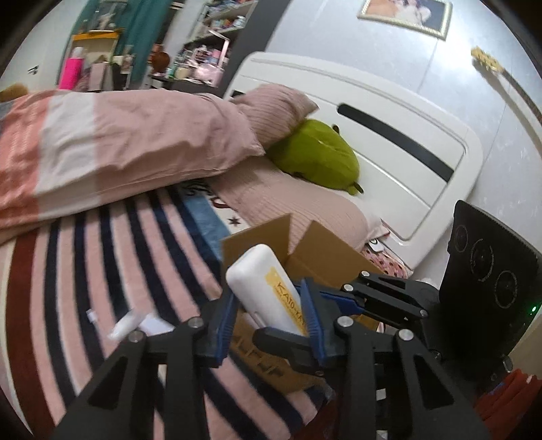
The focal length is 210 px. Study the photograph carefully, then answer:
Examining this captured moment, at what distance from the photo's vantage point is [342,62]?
30.94 inches

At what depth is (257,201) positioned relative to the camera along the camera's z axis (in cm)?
53.8

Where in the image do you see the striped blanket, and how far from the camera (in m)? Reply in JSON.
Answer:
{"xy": [101, 254], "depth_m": 0.300}

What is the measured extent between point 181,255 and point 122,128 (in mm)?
334

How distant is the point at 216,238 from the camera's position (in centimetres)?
46.4

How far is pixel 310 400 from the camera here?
24.3 cm

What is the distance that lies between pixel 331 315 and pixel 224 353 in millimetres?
49

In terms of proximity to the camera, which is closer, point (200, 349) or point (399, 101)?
point (200, 349)

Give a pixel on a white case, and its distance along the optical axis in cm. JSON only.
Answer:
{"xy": [257, 277], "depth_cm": 9.9}

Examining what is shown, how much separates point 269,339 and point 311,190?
0.591m

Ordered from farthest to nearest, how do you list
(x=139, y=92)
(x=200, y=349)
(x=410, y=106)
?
(x=410, y=106)
(x=139, y=92)
(x=200, y=349)

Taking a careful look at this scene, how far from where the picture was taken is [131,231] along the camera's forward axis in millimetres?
377

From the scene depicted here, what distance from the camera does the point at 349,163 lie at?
64.5cm

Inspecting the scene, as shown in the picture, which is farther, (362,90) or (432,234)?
(362,90)

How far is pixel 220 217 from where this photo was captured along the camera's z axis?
0.527 meters

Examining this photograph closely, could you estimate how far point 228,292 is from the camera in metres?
0.101

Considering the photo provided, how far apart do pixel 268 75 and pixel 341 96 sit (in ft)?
1.707

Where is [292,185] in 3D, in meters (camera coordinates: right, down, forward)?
(0.069, -0.135, 0.640)

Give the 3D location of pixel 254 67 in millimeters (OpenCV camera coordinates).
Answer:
(-101, -1052, 1045)
